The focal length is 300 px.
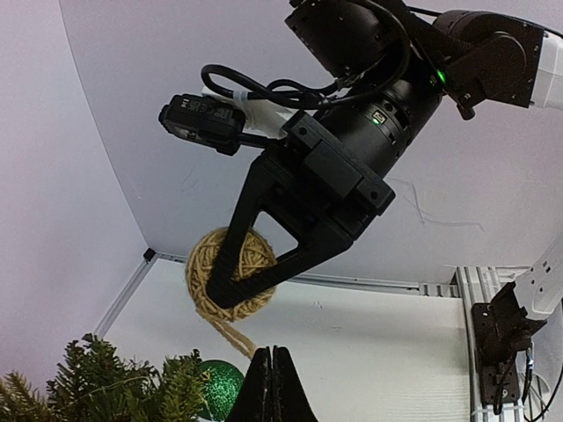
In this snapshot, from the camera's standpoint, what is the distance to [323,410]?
38.1 centimetres

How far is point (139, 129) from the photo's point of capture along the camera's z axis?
53.4 centimetres

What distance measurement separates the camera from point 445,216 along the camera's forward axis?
0.47 meters

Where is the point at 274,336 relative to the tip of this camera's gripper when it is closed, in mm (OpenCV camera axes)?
(2, 182, 412)

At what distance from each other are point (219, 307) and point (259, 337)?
394mm

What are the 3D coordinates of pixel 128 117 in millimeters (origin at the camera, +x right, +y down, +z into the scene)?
(-282, -173, 523)

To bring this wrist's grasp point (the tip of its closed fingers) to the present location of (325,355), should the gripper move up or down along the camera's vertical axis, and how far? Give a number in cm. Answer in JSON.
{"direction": "down", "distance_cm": 20.1}

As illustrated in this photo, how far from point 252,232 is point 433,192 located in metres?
0.40

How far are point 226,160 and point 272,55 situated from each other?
0.676ft

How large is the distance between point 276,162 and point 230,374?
0.27 m

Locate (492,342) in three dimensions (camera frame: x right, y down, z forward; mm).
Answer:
(345, 215, 350)

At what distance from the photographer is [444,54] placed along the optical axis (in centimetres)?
14.0

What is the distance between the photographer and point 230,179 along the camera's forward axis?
1.808 ft

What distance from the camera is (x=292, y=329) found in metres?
0.51

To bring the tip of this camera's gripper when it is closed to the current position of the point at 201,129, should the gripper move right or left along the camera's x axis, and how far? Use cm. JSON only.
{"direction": "left", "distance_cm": 4.3}

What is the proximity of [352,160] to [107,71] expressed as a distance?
539 mm

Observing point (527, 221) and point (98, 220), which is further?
point (98, 220)

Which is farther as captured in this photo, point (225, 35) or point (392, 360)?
point (392, 360)

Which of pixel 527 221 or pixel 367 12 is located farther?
pixel 527 221

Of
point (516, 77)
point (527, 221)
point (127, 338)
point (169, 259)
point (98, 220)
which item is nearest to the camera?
point (516, 77)

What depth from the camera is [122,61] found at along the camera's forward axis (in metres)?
0.45

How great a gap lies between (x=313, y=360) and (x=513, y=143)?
48.1 centimetres

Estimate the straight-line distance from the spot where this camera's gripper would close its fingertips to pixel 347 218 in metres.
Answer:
0.08

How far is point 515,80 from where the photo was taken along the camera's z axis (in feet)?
0.41

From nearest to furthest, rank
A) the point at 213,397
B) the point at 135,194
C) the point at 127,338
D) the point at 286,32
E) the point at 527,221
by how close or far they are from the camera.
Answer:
the point at 213,397 < the point at 286,32 < the point at 527,221 < the point at 127,338 < the point at 135,194

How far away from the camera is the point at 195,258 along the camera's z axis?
16.0cm

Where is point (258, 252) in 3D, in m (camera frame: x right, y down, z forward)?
(-0.008, 0.026, 0.162)
